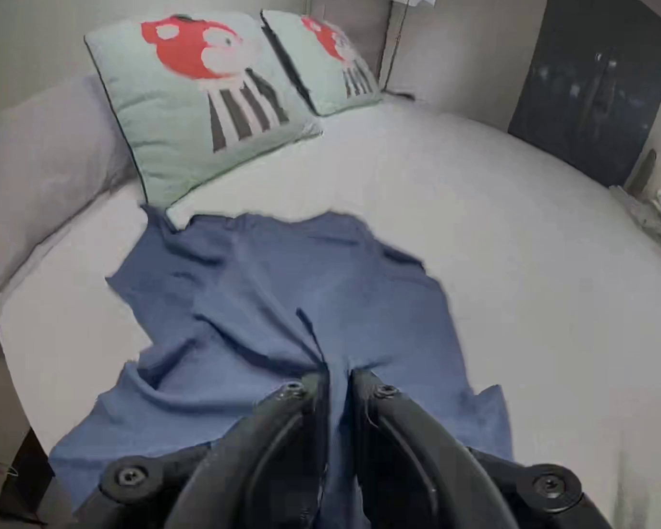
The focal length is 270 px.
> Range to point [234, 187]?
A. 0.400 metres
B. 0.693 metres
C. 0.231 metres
A.
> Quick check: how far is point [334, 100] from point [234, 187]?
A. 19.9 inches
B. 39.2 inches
A.
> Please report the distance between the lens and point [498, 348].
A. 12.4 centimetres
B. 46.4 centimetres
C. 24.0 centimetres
C.
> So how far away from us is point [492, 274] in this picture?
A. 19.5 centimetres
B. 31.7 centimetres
B.
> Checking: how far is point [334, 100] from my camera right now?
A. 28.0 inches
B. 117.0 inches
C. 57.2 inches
A.
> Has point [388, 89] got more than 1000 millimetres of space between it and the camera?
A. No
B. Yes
B.
